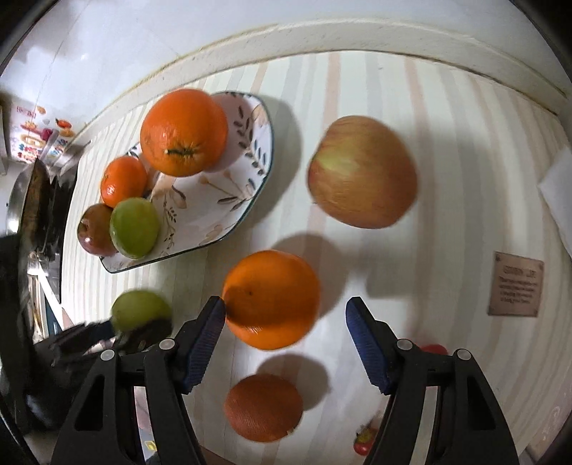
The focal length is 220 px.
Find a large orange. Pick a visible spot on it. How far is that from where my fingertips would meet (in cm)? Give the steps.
Where the fingertips would meet: pixel (286, 304), depth ≈ 12.9 cm
Large orange: pixel (271, 293), depth ≈ 11.3 cm
Ahead = object depth − fingertip depth = 11.3 − 12.9 = -1.6 cm
Right of the fingertips ≈ -0.8 cm
Down from the fingertips ≈ -1.0 cm
Straight-line distance = √(ahead² + right² + down²) = √((-1.6)² + (-0.8)² + (-1.0)²) = 2.0 cm
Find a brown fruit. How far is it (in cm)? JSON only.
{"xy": [263, 407], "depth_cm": 11.0}
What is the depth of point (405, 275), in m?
0.134
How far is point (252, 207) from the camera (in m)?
0.177
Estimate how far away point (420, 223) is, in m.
0.134
